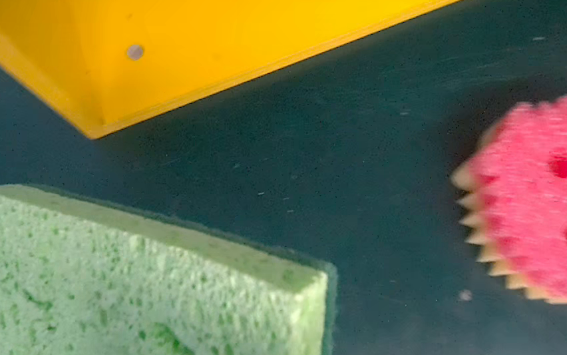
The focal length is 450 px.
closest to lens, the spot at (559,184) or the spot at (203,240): the spot at (203,240)
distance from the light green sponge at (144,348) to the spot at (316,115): 196 mm
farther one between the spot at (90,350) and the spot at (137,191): the spot at (137,191)
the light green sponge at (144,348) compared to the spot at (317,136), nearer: the light green sponge at (144,348)
